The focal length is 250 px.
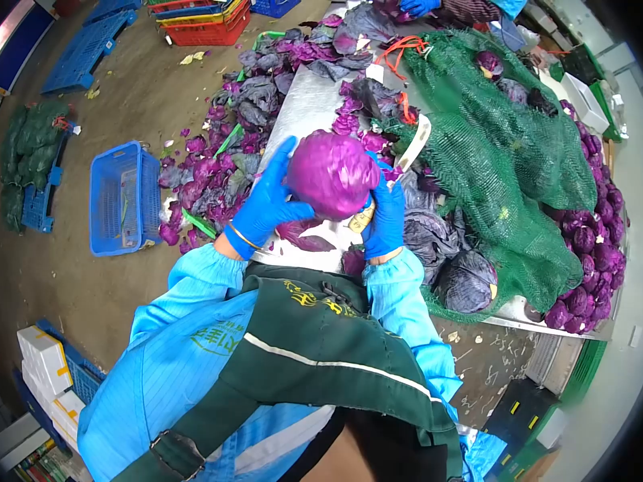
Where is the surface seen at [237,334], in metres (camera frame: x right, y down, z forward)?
(-0.071, 0.081, 0.193)

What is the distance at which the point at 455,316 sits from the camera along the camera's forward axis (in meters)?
0.502

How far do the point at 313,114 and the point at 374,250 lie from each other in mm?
396

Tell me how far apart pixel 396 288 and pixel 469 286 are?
0.253 metres

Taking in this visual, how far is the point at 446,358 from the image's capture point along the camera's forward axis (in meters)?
0.308

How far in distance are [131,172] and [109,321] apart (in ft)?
3.724

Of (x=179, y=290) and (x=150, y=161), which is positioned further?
(x=150, y=161)

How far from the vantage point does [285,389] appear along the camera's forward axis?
154 millimetres

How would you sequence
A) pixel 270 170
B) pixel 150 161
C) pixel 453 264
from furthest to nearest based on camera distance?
pixel 150 161
pixel 453 264
pixel 270 170

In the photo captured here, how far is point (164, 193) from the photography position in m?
1.271

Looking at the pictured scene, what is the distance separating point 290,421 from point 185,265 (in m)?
0.246

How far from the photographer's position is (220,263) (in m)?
0.308

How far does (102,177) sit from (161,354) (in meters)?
1.444

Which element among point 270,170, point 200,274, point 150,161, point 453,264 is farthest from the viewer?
point 150,161

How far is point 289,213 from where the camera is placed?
29.3 centimetres

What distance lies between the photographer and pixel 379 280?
34.2 centimetres

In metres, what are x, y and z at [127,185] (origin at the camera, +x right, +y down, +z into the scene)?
(-1.260, -0.363, 1.212)

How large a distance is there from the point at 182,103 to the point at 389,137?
139.5 centimetres

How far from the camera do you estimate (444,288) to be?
512 millimetres

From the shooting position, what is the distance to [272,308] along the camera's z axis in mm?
241

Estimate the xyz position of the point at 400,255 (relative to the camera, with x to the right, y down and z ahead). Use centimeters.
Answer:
(11.5, 2.1, 34.4)

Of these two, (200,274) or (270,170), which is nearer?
(200,274)
